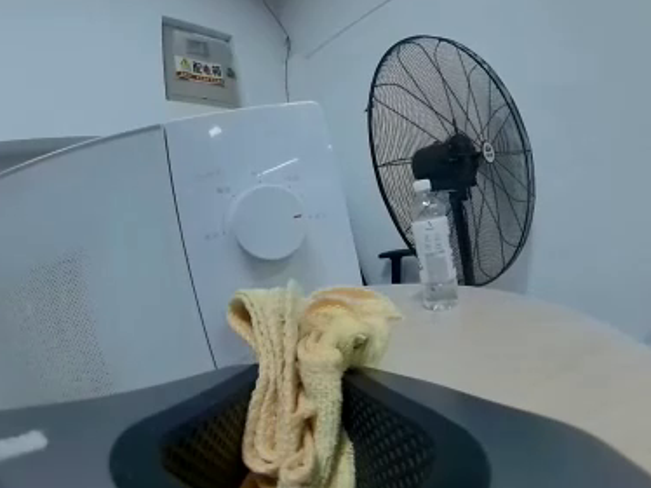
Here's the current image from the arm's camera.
the dial near (267,223) vs the cloth near (302,394) nearer: The cloth
grip width for the dial near (267,223): 3.8 centimetres
